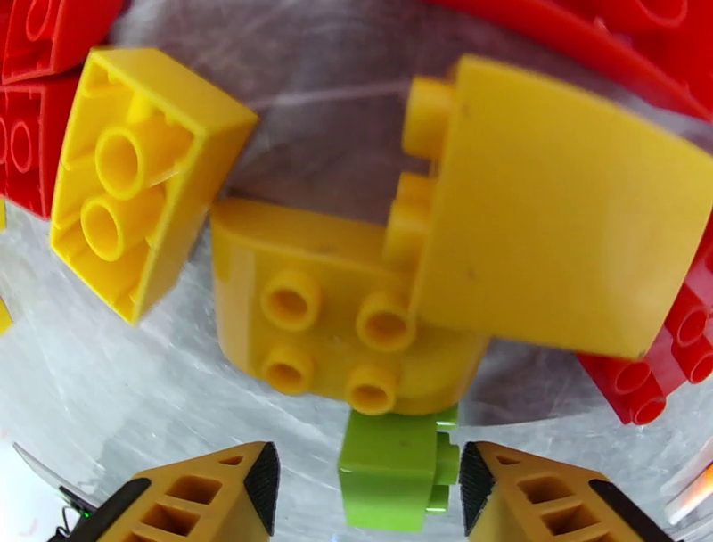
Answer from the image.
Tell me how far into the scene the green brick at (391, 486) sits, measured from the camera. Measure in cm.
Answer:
Depth: 6.7 centimeters.
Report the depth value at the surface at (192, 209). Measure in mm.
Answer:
That's 62 millimeters.
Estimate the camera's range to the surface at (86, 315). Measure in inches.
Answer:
About 4.2 inches.
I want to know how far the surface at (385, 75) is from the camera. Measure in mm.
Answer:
It's about 61 millimeters away.
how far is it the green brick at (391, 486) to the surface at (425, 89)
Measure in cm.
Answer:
The distance is about 6.9 centimeters.
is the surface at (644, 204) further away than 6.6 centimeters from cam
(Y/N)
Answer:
N
